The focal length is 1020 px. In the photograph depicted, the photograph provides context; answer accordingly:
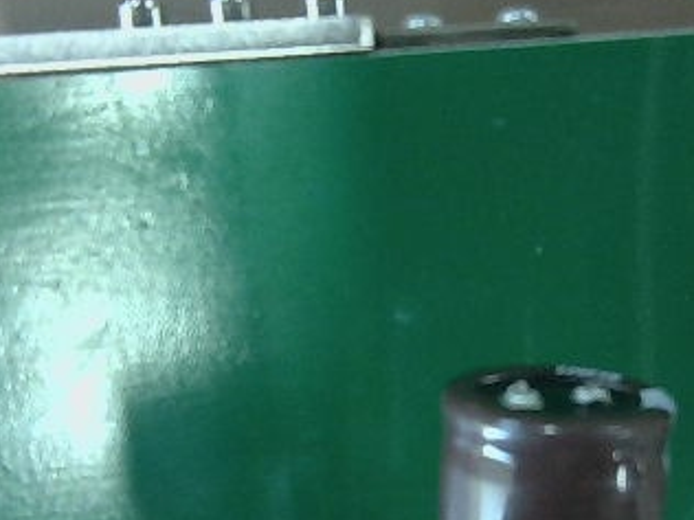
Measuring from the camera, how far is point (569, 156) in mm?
164

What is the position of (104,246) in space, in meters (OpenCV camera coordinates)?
(-0.037, -0.002, 0.162)

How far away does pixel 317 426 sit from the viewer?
16.8cm

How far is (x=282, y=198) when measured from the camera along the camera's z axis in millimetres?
162

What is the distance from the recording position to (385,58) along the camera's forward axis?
0.525 feet

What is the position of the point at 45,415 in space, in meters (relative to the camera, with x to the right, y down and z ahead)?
(-0.048, 0.025, 0.166)

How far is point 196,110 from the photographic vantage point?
0.160 m

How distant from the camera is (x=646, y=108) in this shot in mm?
163

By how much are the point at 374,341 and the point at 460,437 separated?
4.0 cm

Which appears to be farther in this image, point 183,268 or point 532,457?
point 183,268

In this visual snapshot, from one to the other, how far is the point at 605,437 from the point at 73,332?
86 millimetres

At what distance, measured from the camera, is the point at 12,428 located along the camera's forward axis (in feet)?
0.544

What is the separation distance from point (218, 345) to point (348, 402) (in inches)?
0.90

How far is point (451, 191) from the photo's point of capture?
0.163 meters

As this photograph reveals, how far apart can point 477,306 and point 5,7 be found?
0.124m

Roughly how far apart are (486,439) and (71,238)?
0.245 ft

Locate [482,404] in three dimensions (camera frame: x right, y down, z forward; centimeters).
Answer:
(1.7, 1.8, 12.8)

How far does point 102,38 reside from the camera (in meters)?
0.157

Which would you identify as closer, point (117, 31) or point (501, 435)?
point (501, 435)

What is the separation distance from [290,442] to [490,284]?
0.042 metres
